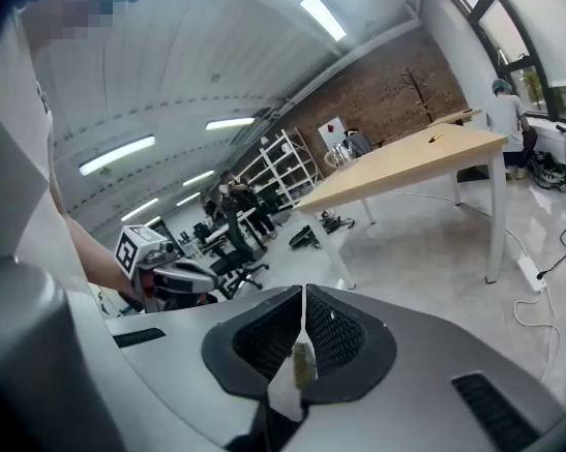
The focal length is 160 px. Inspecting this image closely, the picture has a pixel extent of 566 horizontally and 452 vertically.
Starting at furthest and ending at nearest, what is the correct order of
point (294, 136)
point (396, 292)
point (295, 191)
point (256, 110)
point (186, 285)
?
point (295, 191), point (294, 136), point (256, 110), point (396, 292), point (186, 285)

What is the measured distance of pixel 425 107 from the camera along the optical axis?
1636 millimetres

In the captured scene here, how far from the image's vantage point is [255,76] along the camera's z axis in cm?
207.8

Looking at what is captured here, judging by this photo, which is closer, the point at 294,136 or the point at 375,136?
the point at 375,136

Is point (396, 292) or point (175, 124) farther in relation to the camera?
point (175, 124)

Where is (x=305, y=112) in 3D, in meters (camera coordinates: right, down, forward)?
(0.521, -2.893, 3.348)

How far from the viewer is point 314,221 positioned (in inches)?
34.78

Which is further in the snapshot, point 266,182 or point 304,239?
point 266,182

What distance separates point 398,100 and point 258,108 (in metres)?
3.06

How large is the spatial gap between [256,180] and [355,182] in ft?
15.56

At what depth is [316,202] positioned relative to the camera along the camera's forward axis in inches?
29.50

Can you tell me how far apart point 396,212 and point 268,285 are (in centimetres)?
163.3

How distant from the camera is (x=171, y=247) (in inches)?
10.94

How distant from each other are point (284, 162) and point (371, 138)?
2420 mm

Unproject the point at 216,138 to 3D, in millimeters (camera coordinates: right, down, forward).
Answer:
(-1826, -2301, 3692)

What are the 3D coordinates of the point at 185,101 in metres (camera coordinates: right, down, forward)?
(-1.638, -1.937, 1.896)

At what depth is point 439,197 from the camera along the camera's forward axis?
44.92 inches

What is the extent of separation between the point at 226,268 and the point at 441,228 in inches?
80.72

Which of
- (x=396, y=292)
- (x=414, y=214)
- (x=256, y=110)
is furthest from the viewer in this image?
(x=256, y=110)

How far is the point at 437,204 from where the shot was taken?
3.578ft

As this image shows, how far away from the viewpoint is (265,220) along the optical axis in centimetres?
320.3

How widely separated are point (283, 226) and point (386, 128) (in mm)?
3134

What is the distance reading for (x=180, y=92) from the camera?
1637mm
